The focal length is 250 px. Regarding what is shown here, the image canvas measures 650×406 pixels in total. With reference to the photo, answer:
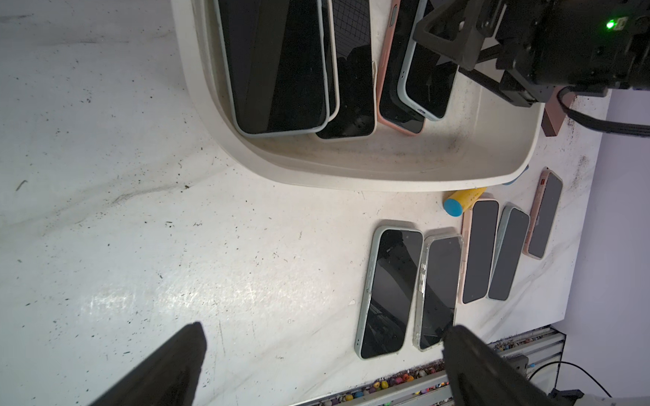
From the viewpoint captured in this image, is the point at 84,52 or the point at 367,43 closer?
the point at 84,52

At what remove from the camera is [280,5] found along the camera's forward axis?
181 mm

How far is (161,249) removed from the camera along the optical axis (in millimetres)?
193

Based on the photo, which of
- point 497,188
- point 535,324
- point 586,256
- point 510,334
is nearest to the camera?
point 497,188

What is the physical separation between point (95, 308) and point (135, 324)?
2.8 cm

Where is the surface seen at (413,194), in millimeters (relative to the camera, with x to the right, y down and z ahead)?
(111, -11, 314)

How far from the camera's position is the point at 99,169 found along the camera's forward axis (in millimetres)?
170

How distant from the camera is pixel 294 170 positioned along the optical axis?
0.150 meters

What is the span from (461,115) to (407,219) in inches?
6.05

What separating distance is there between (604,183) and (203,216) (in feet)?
2.812

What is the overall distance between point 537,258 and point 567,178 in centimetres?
18.3

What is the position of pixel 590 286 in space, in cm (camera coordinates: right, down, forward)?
(64.0, 18.8, 60.0)

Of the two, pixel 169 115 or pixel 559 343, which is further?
pixel 559 343

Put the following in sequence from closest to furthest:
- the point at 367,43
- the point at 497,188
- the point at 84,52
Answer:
1. the point at 84,52
2. the point at 367,43
3. the point at 497,188

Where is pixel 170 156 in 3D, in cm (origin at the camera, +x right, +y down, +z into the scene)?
(-11.6, -3.3, 18.7)

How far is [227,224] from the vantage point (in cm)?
21.4

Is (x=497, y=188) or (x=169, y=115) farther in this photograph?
(x=497, y=188)

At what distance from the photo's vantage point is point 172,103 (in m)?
0.183

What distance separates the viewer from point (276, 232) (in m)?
0.235

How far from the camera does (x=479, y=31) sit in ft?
0.621

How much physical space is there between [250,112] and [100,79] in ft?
0.314

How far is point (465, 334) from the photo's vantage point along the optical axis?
0.293 feet

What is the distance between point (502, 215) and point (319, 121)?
38.3 centimetres
